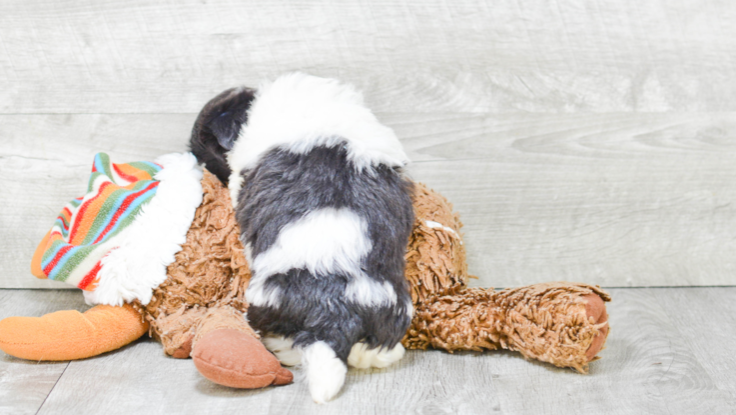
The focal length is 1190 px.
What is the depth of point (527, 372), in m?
0.80
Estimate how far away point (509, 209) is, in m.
0.92
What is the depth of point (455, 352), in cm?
83.0
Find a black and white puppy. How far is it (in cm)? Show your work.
Position in the image: (316, 220)
Endpoints: (277, 79), (355, 364)
Apparent size = √((355 − 277)² + (364 − 79)²) = 295 px
Physical size ≈ 19.3 cm
Distance from the camera = focal length × physical size ÷ apparent size = 1190 × 19.3 ÷ 295 = 77.9 cm
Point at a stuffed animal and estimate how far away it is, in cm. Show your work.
Position in the image: (203, 283)
Endpoints: (33, 263), (607, 323)
Apparent size = √((607 − 33)² + (323 − 263)²) = 577 px
Physical size ≈ 40.1 cm
Distance from the camera = focal length × physical size ÷ apparent size = 1190 × 40.1 ÷ 577 = 82.7 cm
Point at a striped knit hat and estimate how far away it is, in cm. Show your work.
Position in the image: (122, 228)
Endpoints: (60, 280), (196, 162)
Apparent size = √((196 − 60)² + (280 − 162)²) = 180 px
Physical size ≈ 12.5 cm
Distance from the camera = focal length × physical size ÷ apparent size = 1190 × 12.5 ÷ 180 = 82.6 cm
